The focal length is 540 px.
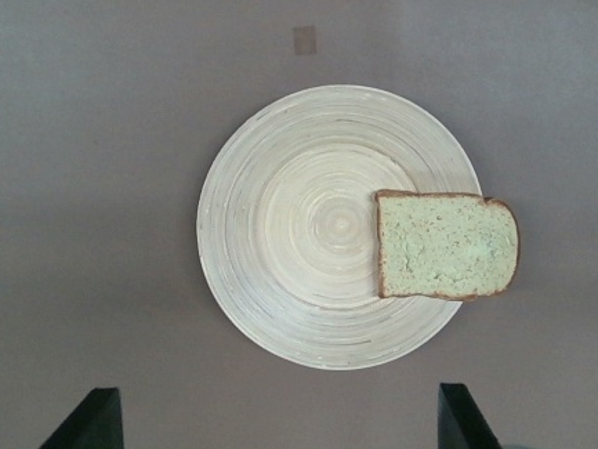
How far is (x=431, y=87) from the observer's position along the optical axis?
566 millimetres

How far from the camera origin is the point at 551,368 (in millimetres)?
618

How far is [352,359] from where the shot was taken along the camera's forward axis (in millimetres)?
584

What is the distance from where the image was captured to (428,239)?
550mm

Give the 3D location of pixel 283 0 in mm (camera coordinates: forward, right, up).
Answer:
(553, -16, 237)

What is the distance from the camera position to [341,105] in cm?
54.1

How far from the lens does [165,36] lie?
56.3 cm

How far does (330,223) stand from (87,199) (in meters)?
0.270

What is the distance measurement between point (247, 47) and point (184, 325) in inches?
12.55

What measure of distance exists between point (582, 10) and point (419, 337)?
39.0cm

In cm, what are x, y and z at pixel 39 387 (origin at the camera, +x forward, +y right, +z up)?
(64.0, -30.1, -18.9)

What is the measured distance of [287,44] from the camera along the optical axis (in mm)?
563

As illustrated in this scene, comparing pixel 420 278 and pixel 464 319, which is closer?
pixel 420 278

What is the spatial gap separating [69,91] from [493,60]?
45.8cm

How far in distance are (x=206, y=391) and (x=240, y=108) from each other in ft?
1.078

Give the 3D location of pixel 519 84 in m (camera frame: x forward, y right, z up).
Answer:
(0.561, 0.239, 0.151)

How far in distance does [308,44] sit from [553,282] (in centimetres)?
38.1

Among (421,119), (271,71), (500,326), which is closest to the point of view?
(421,119)

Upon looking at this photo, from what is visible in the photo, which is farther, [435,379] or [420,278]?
[435,379]

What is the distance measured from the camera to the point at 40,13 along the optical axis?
562 millimetres

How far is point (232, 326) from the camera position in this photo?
2.046 feet

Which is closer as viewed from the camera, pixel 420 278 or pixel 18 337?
pixel 420 278

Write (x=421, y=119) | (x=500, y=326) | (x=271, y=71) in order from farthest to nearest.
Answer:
(x=500, y=326), (x=271, y=71), (x=421, y=119)
